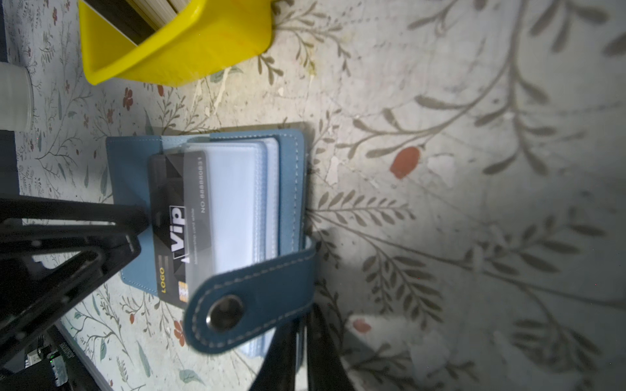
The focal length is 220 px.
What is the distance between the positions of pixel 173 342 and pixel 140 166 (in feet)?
0.39

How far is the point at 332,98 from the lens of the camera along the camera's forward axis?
0.09m

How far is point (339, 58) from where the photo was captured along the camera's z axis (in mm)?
84

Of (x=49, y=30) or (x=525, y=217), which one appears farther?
(x=49, y=30)

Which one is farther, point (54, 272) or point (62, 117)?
point (62, 117)

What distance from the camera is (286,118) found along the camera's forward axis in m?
0.10

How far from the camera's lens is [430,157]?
2.80 inches

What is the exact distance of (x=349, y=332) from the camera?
0.09 m

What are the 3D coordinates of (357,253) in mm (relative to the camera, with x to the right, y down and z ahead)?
(21, 22, 85)

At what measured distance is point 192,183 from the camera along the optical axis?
10.9 cm

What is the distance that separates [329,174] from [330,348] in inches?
2.23

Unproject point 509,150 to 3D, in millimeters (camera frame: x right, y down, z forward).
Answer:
(58, -11, 61)

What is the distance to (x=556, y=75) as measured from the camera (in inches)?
2.20

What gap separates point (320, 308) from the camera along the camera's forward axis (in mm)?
95

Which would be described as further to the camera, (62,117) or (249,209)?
(62,117)

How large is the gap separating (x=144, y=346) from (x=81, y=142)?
201mm

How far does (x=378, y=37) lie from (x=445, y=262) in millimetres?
75

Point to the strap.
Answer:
[258,298]
